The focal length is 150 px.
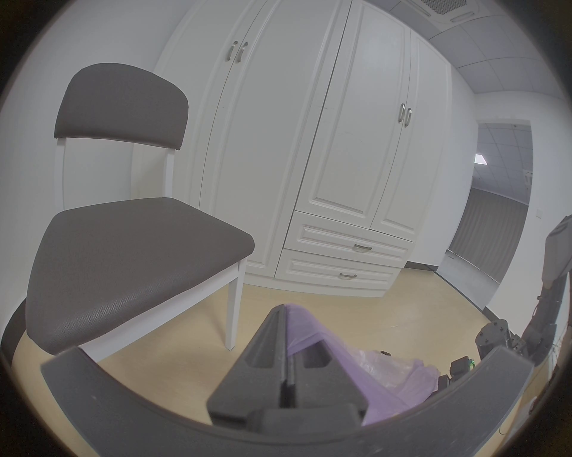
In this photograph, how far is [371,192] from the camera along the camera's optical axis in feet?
2.129

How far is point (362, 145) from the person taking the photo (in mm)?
570

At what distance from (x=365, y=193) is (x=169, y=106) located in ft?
2.644

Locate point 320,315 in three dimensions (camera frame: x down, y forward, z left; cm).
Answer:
(42.9, 69.9, -17.4)

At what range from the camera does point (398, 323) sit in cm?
70.6

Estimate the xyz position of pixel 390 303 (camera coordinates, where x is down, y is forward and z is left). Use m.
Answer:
(0.519, 0.886, -0.734)

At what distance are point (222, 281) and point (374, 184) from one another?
710 millimetres

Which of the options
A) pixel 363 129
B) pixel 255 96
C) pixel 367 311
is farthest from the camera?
pixel 367 311

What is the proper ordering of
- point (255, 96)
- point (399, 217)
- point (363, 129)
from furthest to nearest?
point (399, 217)
point (363, 129)
point (255, 96)

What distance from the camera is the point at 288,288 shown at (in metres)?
0.812

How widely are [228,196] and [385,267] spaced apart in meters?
0.937

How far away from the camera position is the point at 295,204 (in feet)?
2.102

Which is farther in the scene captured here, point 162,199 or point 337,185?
point 337,185

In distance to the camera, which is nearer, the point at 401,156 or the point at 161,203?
the point at 161,203

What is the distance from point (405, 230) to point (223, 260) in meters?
0.926

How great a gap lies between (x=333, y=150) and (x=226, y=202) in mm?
490

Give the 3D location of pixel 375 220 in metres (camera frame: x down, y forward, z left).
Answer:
(-0.044, 0.702, -0.448)

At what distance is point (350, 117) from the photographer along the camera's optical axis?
523 millimetres

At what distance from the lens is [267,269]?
0.747 metres

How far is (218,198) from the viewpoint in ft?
1.979

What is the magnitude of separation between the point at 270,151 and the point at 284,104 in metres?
0.197

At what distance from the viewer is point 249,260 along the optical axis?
72.7 centimetres
